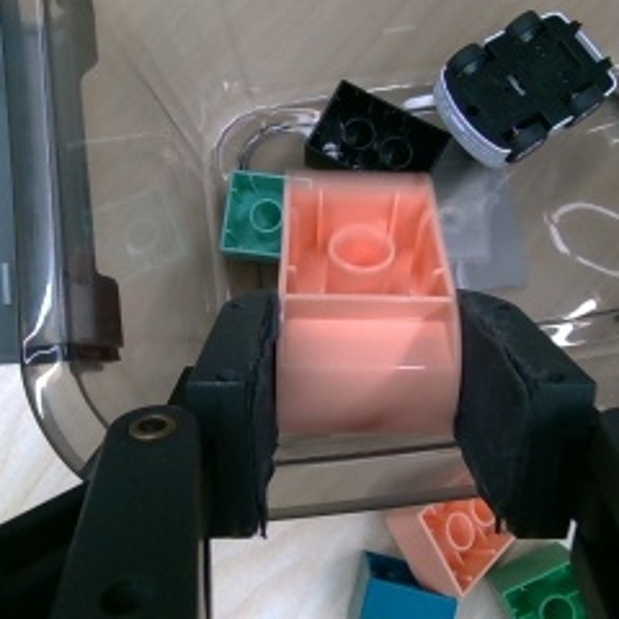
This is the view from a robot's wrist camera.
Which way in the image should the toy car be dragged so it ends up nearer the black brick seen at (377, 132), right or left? left
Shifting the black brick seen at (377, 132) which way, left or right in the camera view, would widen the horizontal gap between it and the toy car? left
